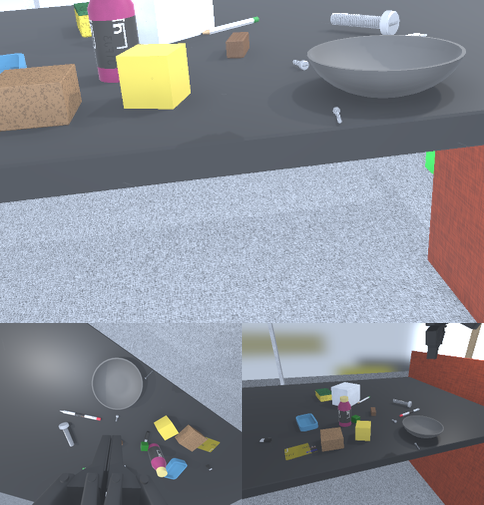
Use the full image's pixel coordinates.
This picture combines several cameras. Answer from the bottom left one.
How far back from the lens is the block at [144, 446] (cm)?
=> Roughly 39.2 cm.
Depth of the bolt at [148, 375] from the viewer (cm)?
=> Somewhere near 30.4 cm.
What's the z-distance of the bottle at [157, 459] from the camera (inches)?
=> The bottle at [157, 459] sits about 13.7 in away.
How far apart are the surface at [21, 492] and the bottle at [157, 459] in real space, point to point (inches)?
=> Best guess: 28.1 in.
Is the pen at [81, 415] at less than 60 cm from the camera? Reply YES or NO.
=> YES
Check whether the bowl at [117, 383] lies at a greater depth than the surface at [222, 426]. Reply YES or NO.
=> NO
